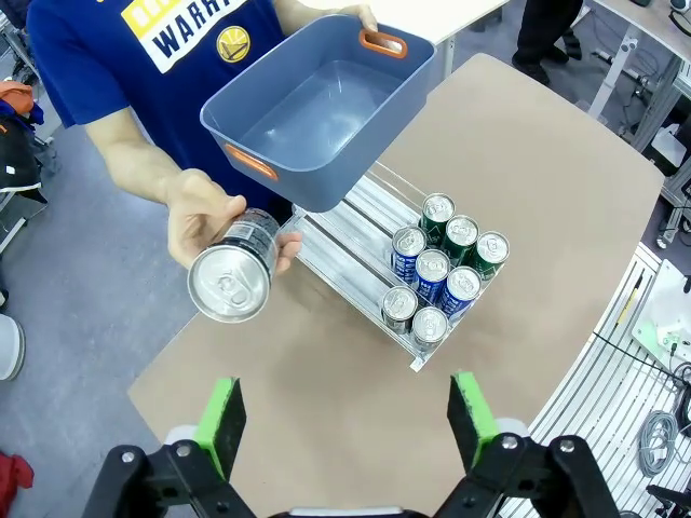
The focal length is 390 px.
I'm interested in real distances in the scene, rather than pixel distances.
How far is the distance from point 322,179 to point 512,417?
50.4 centimetres

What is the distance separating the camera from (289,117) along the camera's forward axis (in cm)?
55.0

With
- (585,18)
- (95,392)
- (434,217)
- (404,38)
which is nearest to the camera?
(404,38)

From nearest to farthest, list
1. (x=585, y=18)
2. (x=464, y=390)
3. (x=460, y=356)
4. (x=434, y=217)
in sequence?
1. (x=464, y=390)
2. (x=434, y=217)
3. (x=460, y=356)
4. (x=585, y=18)

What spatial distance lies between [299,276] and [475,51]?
2.13 m

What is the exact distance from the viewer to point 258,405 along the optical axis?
649 millimetres

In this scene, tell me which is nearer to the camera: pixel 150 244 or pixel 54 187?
pixel 150 244

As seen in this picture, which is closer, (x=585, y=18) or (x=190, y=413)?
(x=190, y=413)

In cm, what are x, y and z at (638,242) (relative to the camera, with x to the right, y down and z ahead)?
(62.7, -4.3, 67.2)

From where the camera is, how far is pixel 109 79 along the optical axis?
1.538 ft

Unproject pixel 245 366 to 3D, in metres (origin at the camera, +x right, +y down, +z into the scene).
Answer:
(-0.185, 0.190, 0.678)

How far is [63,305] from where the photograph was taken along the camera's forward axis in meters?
1.75

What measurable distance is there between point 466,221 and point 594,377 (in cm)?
49.8

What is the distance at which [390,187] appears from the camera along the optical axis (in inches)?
30.37

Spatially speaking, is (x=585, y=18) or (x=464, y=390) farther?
(x=585, y=18)

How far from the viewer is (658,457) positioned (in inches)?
23.78

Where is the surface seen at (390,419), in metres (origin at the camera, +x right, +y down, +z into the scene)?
(0.073, 0.265, 0.619)

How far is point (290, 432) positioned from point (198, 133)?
55.1cm

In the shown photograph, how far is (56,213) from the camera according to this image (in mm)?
2009

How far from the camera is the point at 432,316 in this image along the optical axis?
54.6 cm

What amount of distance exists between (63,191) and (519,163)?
8.601 ft

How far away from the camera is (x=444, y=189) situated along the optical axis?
760mm

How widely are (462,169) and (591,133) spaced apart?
1.221 feet
